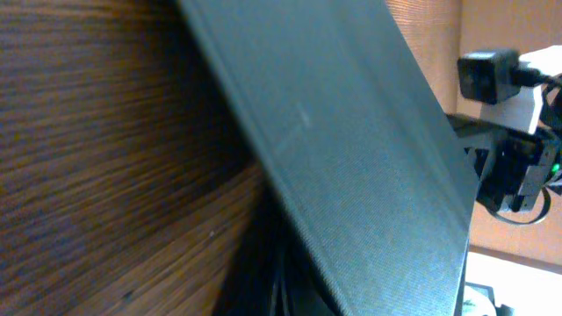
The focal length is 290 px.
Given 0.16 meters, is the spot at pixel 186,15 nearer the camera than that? Yes.
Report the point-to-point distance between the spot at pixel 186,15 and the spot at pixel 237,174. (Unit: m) Around 0.065 meters.
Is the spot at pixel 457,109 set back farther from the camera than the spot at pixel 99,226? Yes.
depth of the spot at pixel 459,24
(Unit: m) Around 0.706 meters.
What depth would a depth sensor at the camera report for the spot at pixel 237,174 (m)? Around 0.127 meters.
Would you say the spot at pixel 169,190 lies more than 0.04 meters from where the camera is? Yes.
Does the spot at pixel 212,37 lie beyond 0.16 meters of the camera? No.
